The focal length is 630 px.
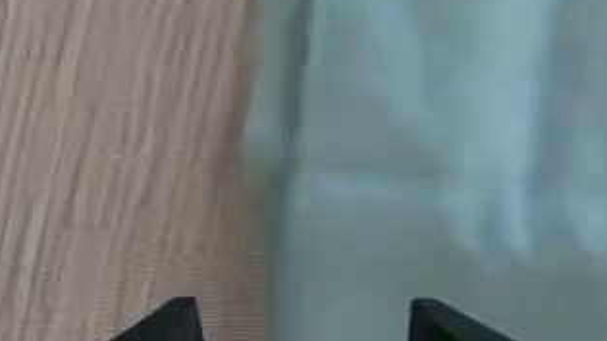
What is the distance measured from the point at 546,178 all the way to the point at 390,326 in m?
0.052

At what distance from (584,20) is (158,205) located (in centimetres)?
11.5

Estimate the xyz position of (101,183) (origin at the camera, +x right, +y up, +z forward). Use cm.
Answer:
(-5.4, -0.4, 16.3)

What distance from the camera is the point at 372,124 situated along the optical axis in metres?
0.158

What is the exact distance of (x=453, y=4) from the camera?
0.162 meters

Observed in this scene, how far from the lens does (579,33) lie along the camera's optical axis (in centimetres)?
15.9

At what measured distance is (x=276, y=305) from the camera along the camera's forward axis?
0.154m

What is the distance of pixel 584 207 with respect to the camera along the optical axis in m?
0.152

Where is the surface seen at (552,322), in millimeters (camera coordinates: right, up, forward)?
(58, -36, 148)

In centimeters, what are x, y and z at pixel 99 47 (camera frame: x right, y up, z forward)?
(-5.5, 3.3, 16.8)

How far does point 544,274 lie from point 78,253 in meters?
0.117

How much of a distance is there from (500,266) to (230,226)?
67 mm

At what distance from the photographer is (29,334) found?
0.158 m

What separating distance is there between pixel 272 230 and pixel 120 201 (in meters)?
0.041

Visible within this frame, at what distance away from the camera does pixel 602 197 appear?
15.2 cm

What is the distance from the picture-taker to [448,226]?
153 millimetres

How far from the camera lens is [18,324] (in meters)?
0.159

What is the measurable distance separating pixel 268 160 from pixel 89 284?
0.187 ft
